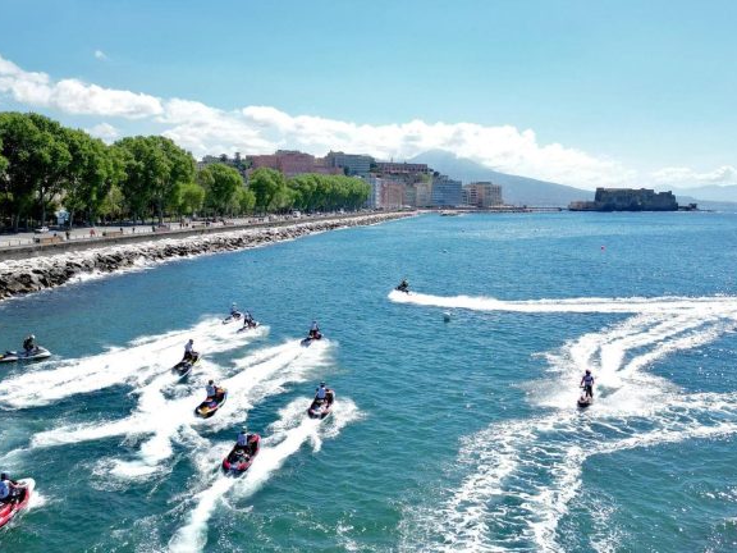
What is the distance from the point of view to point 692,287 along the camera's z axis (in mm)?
78919

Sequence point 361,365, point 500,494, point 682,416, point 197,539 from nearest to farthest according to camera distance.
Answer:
point 197,539 < point 500,494 < point 682,416 < point 361,365

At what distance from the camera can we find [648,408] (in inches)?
1365

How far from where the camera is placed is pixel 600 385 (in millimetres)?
38103

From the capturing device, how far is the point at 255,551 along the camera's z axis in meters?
20.6

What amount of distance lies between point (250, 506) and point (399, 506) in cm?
566

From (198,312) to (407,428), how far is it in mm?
32623

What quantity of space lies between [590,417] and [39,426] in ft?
90.6

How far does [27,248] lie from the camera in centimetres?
7572

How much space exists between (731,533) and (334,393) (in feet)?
65.8

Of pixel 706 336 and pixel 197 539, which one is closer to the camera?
pixel 197 539

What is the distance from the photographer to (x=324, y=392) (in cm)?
3333

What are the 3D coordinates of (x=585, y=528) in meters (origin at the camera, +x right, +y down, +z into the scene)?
(7.69, 8.95, 22.77)

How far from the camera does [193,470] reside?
2597cm

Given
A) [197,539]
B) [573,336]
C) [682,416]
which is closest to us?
[197,539]

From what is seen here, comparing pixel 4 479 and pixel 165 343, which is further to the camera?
pixel 165 343

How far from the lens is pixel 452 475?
1041 inches

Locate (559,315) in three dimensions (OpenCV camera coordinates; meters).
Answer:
(18.00, 3.70, 60.36)

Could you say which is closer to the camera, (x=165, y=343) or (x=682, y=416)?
(x=682, y=416)

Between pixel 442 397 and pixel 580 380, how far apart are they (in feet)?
30.1

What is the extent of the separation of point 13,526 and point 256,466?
30.3 ft

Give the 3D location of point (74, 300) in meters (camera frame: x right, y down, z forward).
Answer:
(-29.76, 2.41, 62.12)

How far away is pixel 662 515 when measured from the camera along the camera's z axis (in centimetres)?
2406
